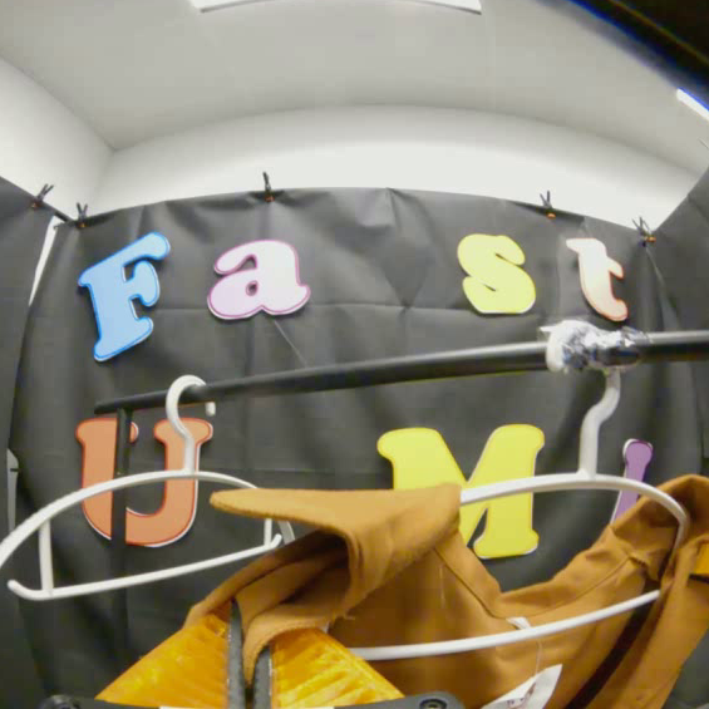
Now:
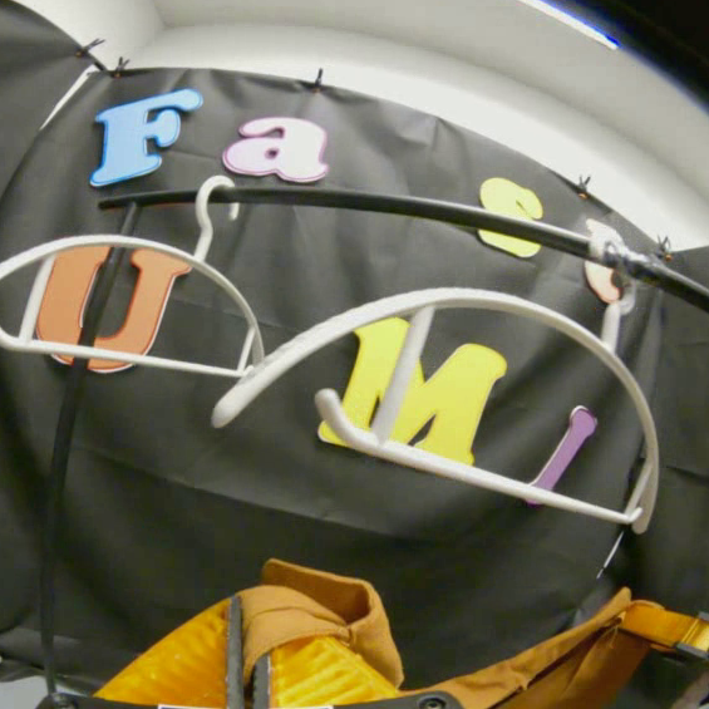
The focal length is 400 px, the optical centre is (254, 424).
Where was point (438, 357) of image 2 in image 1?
[473, 451]
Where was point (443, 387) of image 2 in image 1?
[487, 479]
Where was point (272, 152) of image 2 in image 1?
[252, 286]
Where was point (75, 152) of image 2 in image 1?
[71, 323]
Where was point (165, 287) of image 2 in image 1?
[192, 460]
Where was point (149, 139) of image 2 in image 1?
[135, 300]
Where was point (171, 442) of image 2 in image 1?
hidden
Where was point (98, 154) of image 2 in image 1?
[93, 325]
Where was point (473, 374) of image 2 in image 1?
[513, 455]
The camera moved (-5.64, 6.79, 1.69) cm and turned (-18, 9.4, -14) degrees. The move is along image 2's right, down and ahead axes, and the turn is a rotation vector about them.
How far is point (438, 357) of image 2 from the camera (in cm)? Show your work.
Match in image 1: (473, 451)
Lens distortion: too large to triangulate
Depth ≈ 70.7 cm
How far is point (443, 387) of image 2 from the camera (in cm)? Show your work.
Match in image 1: (487, 479)
Lens distortion: too large to triangulate
Depth ≈ 70.5 cm
